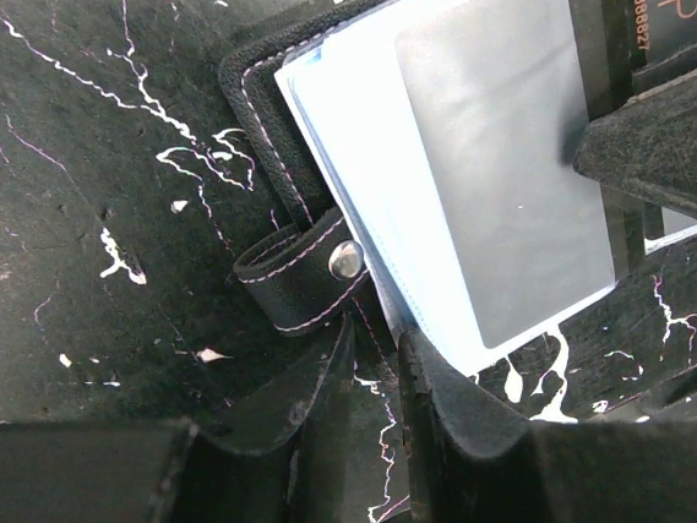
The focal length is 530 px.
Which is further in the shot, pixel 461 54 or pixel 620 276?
pixel 620 276

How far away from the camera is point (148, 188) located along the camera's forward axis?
0.121 meters

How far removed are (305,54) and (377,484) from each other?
0.466 ft

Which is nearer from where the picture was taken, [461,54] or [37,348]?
[461,54]

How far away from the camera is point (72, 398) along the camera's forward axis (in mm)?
141

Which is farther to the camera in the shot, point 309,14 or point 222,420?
point 309,14

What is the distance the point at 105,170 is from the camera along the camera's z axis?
0.387 ft

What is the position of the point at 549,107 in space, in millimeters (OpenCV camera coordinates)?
(46, -35, 118)

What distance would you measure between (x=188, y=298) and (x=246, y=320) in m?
0.016

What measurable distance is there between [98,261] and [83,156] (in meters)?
0.025

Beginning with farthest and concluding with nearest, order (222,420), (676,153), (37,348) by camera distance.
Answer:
(37,348) > (676,153) > (222,420)

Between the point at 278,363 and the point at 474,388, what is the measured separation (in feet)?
0.232

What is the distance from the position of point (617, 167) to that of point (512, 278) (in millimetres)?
39

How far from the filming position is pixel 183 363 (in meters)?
0.144

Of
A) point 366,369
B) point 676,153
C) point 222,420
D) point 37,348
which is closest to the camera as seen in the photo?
point 222,420

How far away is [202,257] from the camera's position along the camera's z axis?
0.132 meters

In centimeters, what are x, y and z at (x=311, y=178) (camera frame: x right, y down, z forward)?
(-0.8, -2.0, 12.6)

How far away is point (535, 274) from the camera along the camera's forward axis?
138 mm

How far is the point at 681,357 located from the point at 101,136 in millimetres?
202

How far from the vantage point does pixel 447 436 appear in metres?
0.068

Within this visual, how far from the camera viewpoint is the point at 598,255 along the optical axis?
14.1cm

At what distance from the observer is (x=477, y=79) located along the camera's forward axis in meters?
0.110

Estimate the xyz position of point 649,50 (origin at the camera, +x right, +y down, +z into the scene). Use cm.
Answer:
(7.1, -5.0, 12.1)
